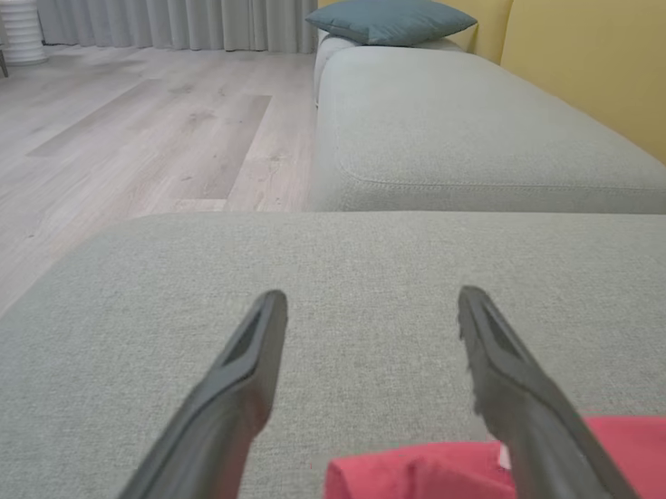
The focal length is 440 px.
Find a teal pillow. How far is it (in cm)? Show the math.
Position in the image: (395, 19)
Opposite edges: (306, 20), (476, 20)
Apparent size = 476 - 306 = 170 px
Actual size ≈ 64.6 cm
Depth = focal length · actual size / apparent size = 440 · 64.6 / 170 = 167.2 cm
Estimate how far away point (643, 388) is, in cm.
24.6
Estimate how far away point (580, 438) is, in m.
0.066
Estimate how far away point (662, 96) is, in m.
0.762
